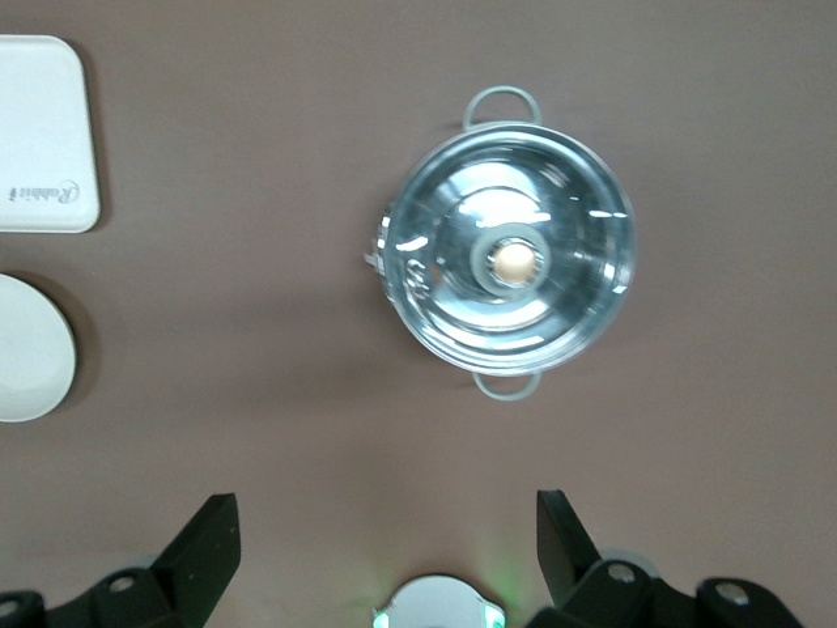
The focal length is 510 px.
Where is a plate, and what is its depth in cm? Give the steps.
Location: (35, 336)
Opposite edges: (37, 292), (37, 416)
Span in the image = 416 - 292 = 124 px
Actual span ≈ 16.4 cm
Depth = focal length × actual span / span in the image = 510 × 16.4 / 124 = 67.5 cm
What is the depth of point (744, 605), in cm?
9.1
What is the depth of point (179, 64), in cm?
57.9
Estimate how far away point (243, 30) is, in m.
0.569
